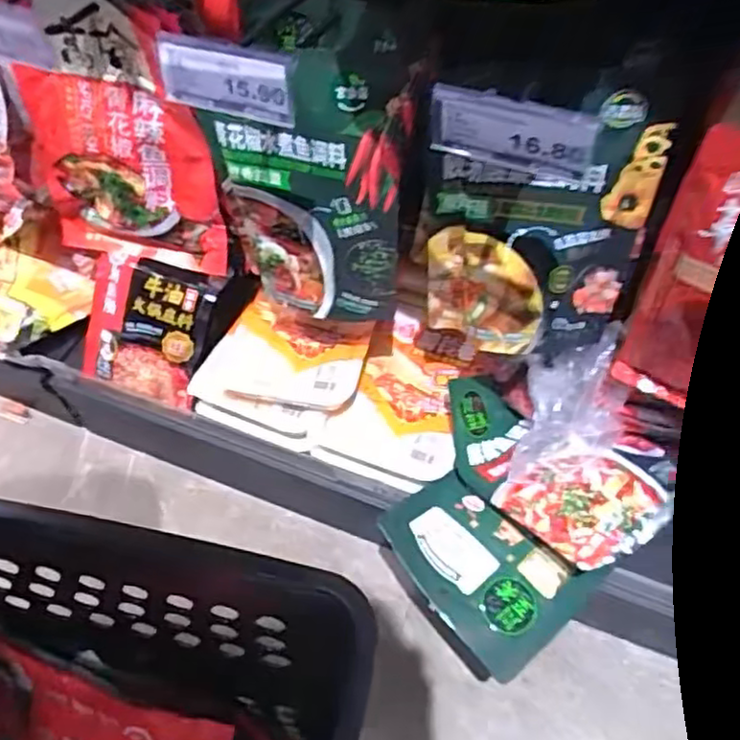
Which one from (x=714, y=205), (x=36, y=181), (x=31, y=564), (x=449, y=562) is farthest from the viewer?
(x=36, y=181)

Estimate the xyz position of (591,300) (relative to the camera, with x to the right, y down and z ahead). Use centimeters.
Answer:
(20.6, -6.5, 64.1)

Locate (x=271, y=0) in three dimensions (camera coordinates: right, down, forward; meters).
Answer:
(-0.088, -0.331, 0.618)

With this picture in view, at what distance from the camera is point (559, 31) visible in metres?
0.50

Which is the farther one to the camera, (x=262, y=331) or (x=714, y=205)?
(x=262, y=331)

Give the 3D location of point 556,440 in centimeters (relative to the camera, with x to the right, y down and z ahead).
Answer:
(18.2, 6.9, 67.4)

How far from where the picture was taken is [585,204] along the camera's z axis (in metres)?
0.57

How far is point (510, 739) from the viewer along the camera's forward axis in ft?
2.44

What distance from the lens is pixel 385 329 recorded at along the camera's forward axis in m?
0.83

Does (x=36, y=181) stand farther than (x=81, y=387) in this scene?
No

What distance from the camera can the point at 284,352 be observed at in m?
0.76

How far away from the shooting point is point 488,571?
65.9 cm

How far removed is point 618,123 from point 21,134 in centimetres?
58.7

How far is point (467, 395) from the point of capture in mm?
757

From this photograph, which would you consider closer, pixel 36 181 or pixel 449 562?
pixel 449 562

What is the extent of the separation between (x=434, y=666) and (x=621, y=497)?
0.991 feet

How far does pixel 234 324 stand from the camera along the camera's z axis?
80.3cm

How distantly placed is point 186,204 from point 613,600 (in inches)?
24.51

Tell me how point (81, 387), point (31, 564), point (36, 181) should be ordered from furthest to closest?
point (81, 387)
point (36, 181)
point (31, 564)

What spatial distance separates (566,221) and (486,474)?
0.906 ft

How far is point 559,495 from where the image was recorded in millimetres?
675

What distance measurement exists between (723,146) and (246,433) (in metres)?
0.54

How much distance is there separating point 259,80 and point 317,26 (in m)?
0.20
